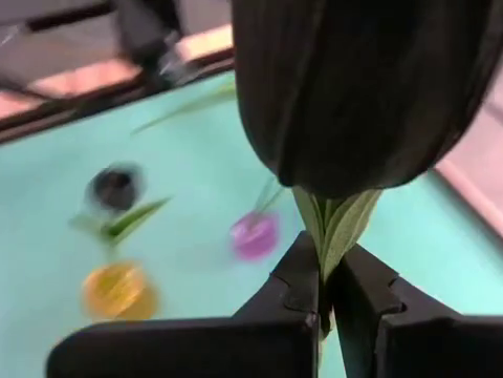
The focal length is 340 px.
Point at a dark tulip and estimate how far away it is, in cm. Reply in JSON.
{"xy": [364, 72], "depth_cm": 5.9}
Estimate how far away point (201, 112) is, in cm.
70.7
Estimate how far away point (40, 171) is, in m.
0.612
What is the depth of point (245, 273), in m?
0.527
